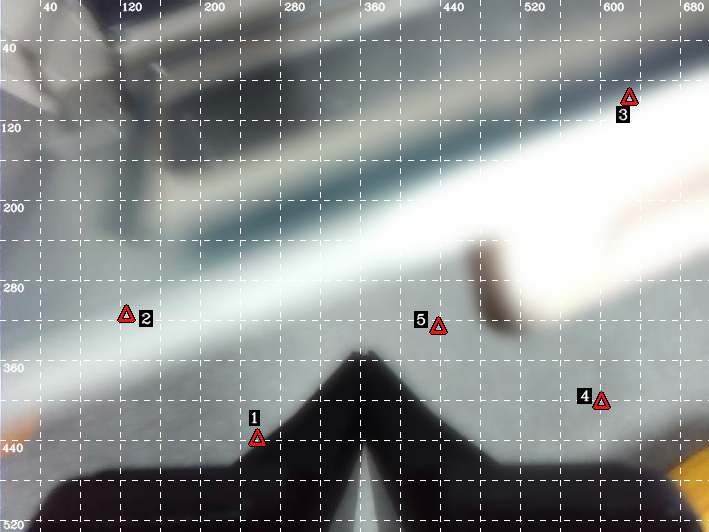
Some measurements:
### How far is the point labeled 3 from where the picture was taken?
Close to 245 millimeters.

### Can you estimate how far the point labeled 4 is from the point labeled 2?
It's about 232 millimeters.

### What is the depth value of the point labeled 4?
I'd estimate 255 millimeters.

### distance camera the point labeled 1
Roughly 233 millimeters from the viewpoint.

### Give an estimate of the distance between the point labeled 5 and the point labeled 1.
My estimate is 99 millimeters.

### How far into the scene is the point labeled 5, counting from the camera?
Around 241 millimeters.

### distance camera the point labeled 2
Somewhere near 223 millimeters.

